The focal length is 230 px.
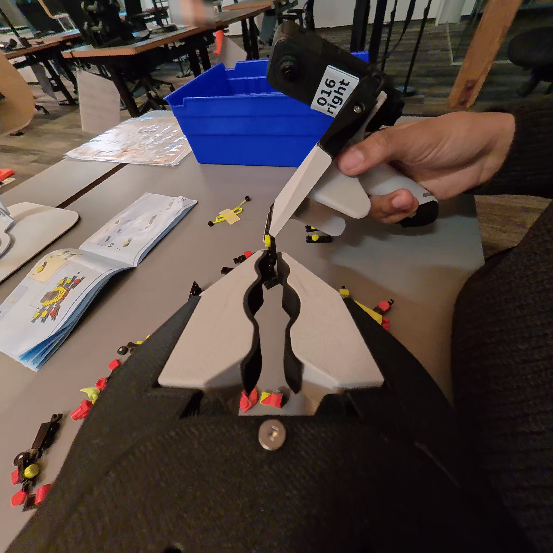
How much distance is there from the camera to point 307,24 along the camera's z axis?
2.494 m

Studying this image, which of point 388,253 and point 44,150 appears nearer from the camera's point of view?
point 388,253

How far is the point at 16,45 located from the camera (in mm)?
2807

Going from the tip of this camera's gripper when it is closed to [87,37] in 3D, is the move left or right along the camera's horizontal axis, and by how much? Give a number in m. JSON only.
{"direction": "left", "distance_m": 1.413}

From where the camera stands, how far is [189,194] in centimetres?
36.5

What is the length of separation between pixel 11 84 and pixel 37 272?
213 millimetres

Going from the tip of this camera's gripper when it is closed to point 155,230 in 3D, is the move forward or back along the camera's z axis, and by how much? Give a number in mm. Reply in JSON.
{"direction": "forward", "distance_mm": 156}

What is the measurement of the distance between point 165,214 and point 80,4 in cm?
263.4

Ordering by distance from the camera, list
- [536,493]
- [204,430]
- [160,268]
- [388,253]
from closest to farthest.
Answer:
[204,430] → [536,493] → [388,253] → [160,268]

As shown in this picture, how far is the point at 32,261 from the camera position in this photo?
305 mm

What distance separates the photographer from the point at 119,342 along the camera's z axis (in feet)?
0.719

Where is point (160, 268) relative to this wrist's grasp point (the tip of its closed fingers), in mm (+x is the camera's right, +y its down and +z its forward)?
(-136, 5, 121)

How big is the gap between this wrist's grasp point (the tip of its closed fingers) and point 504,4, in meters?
2.859

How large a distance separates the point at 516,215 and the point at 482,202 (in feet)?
0.555

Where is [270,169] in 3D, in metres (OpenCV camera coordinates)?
(-0.009, -0.179, 0.388)

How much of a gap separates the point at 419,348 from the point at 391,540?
181mm

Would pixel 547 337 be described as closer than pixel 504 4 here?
Yes

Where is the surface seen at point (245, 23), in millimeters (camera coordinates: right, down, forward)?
(-404, -3264, 2996)

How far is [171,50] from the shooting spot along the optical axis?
1935 mm

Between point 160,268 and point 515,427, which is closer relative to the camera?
point 515,427

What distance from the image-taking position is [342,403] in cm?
5.9

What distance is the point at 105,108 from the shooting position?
6.590ft

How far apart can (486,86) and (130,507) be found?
3.720m

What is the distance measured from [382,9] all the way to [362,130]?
256.0 cm

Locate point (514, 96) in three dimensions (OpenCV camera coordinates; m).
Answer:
(2.189, -1.654, 2.134)

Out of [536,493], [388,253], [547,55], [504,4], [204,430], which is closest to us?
[204,430]

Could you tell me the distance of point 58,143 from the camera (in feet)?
8.427
